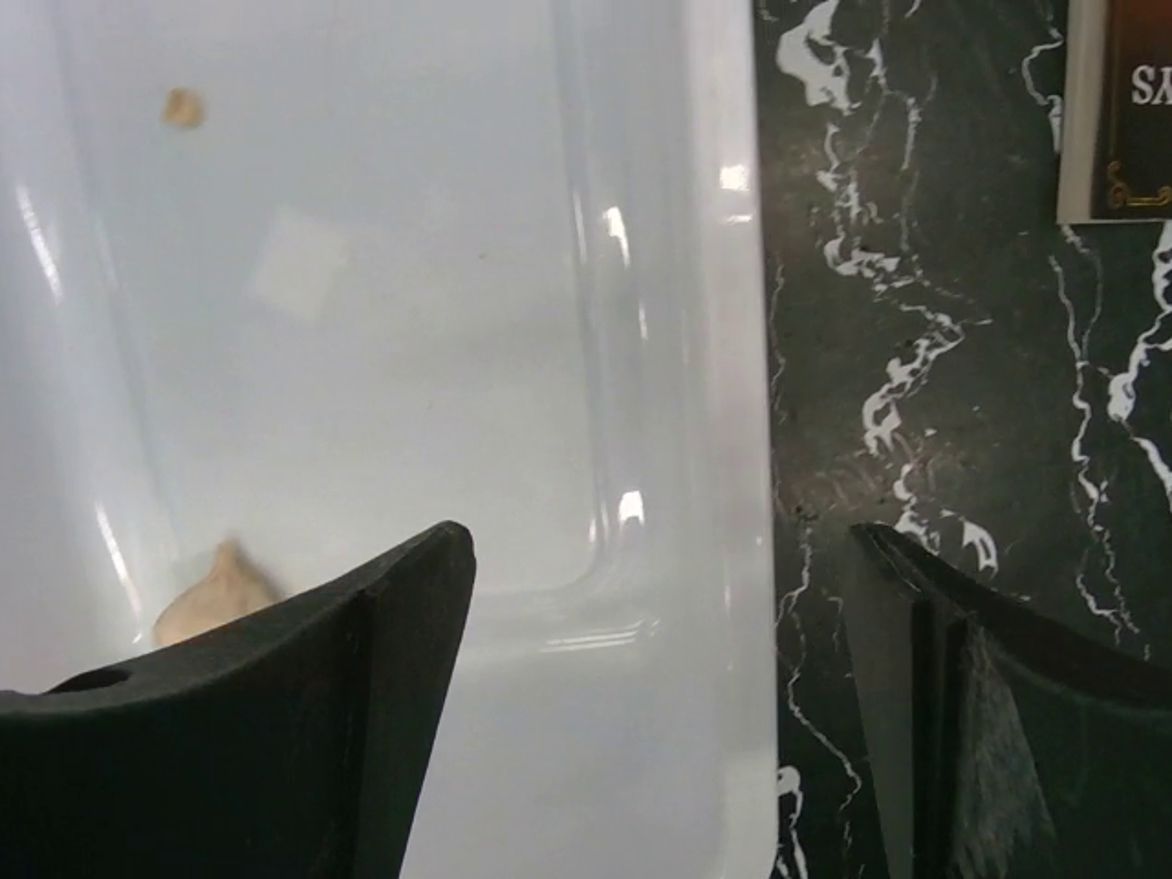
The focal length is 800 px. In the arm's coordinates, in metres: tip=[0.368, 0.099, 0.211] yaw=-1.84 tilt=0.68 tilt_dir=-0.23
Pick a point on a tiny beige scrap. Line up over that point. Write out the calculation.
Tiny beige scrap: pixel (231, 594)
Going straight down, the gripper lands at: (684, 397)
Gap right in the image: about -0.193 m
Gap up in the image: about -0.081 m
Image right, in the arm's axes = (cos(yaw), sin(yaw)) = (cos(-1.84), sin(-1.84)) = (-0.266, -0.964)
Image up, in the arm's axes = (-sin(yaw), cos(yaw)) = (0.964, -0.266)
Move = gap right * image right + gap up * image up = -0.193 * (-0.266, -0.964) + (-0.081) * (0.964, -0.266) = (-0.027, 0.208) m
New position = tip + move = (0.368, 0.099) + (-0.027, 0.208) = (0.341, 0.307) m
Distance to move = sqrt((-0.027)^2 + 0.208^2) = 0.210 m
Already lined up (within 0.02 m)? 0.210 >= 0.02, so no
